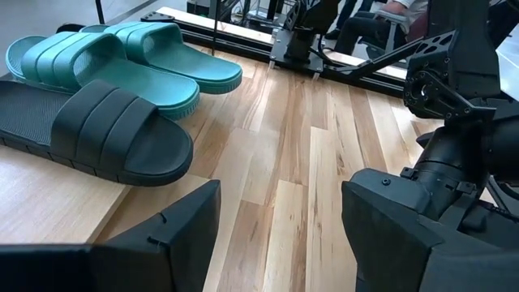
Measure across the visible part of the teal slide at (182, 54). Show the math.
Actual span ≈ 20.2 cm
Edges: (115, 25), (240, 80)
Span in pixels = √((240 - 115)² + (80 - 25)²) = 137 px
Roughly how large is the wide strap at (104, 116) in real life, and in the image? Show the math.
Actual span ≈ 8.3 cm
Edges: (80, 162), (119, 89)
Span in pixels = √((119 - 80)² + (162 - 89)²) = 83 px
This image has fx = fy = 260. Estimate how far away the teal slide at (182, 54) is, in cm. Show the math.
Depth = focal length · actual span / span in pixels = 260 · 20.2 / 137 = 38.3 cm
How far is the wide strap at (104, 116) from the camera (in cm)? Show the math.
Depth = focal length · actual span / span in pixels = 260 · 8.3 / 83 = 26.0 cm
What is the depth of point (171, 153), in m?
0.274
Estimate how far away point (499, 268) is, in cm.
4.3
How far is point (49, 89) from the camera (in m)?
0.306
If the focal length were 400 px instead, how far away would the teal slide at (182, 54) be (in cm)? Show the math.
Depth = focal length · actual span / span in pixels = 400 · 20.2 / 137 = 59.0 cm
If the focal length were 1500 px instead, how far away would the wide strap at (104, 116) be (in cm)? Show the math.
Depth = focal length · actual span / span in pixels = 1500 · 8.3 / 83 = 150.0 cm
